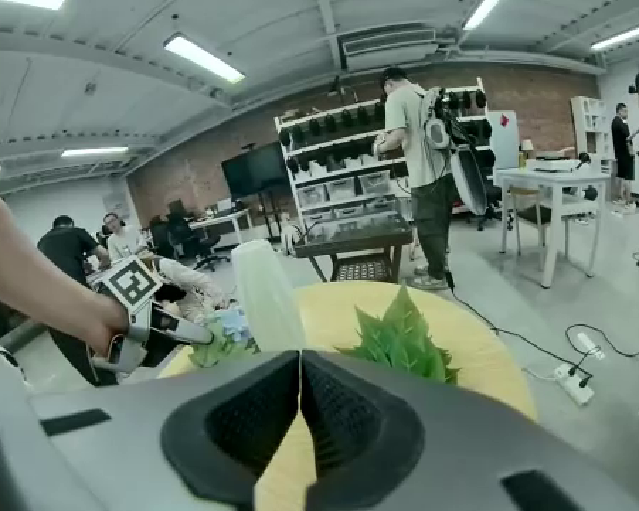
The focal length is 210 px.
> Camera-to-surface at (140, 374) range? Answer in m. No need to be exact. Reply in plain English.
The surface at (140, 374) has a depth from the camera of 1.2 m.
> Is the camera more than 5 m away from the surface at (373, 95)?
no
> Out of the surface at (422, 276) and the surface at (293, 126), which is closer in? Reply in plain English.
Out of the surface at (422, 276) and the surface at (293, 126), closest to the camera is the surface at (422, 276).
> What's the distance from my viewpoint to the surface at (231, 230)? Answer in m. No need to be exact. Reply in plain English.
The distance between the lens and the surface at (231, 230) is 4.1 m.
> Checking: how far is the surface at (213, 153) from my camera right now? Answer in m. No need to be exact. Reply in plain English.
The z-distance from the camera to the surface at (213, 153) is 3.7 m.
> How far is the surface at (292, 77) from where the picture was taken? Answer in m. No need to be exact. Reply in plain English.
The z-distance from the camera to the surface at (292, 77) is 2.9 m.
